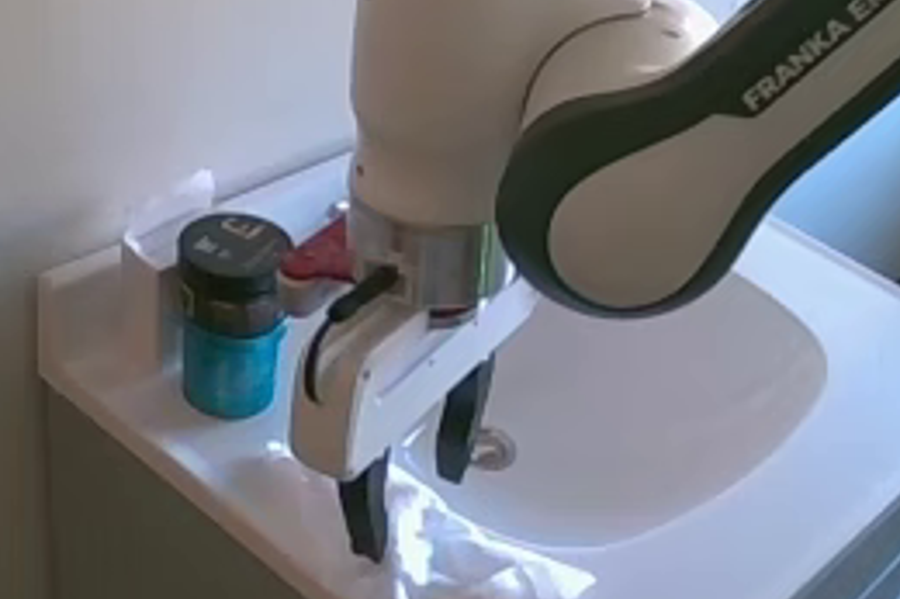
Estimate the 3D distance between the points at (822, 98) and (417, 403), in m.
0.277
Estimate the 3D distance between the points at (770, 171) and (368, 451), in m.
0.254
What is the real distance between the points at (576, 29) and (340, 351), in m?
0.181
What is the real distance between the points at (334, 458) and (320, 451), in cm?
0.8
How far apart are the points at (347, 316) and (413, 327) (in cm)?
4.7
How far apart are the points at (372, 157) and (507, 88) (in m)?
0.074
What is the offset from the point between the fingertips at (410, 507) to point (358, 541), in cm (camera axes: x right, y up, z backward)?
-3.0, -1.9, 3.3
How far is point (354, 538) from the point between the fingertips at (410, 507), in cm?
5.0
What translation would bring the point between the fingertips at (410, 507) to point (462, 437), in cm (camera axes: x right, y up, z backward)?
3.1, 4.1, -0.1
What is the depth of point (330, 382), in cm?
65.9
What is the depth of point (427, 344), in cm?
71.1
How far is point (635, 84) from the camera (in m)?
0.541
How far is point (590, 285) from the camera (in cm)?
55.4
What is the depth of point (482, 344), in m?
0.764
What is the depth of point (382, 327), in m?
0.668
